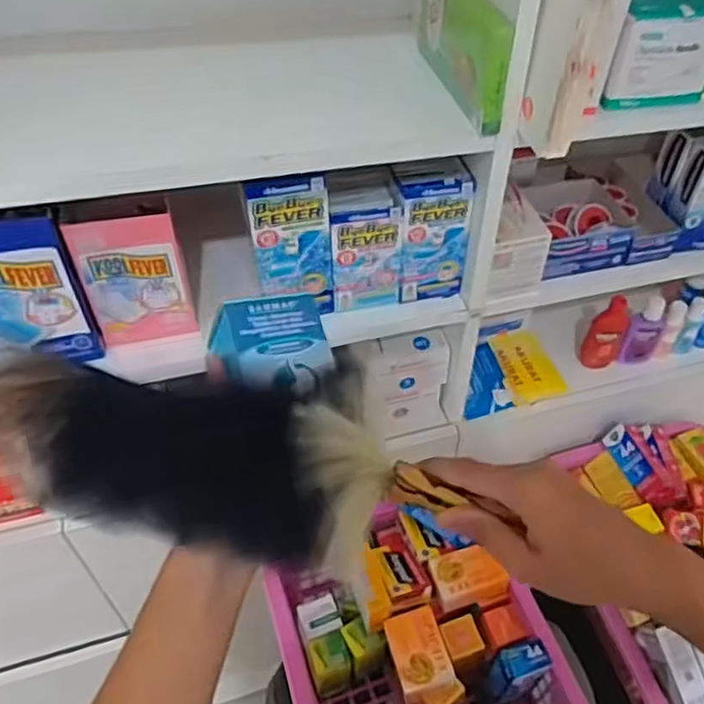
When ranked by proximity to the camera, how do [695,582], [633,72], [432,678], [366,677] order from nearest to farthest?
[695,582], [633,72], [432,678], [366,677]

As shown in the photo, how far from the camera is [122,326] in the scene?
0.71 metres

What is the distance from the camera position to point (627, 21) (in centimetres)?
55.1

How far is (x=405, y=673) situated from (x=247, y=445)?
559 mm

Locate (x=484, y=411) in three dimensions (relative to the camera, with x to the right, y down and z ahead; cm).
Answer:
(18.1, 8.1, 88.4)

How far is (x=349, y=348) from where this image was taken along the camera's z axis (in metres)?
0.85

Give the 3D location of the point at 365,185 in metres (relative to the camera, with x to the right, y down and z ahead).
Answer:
(0.017, -0.172, 0.700)

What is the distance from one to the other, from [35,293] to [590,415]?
2.419ft

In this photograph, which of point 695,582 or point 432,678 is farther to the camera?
point 432,678

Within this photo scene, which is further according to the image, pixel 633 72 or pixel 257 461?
pixel 633 72

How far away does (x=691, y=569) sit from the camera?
33.5 cm

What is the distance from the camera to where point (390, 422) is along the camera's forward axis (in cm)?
89.7

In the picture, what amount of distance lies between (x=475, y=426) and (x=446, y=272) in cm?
25.4

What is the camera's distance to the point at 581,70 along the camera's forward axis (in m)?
0.51

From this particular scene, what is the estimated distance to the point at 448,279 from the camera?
0.73 metres

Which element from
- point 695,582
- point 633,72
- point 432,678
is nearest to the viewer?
point 695,582

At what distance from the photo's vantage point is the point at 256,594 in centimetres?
129.7

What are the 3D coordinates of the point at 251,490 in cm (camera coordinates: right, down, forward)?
(-4.8, 6.9, 34.3)

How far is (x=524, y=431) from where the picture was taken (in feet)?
3.02

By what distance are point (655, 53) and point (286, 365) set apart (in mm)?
447

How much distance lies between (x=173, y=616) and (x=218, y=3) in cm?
70.4

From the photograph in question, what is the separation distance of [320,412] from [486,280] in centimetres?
40.8

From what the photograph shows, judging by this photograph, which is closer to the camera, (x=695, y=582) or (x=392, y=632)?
(x=695, y=582)
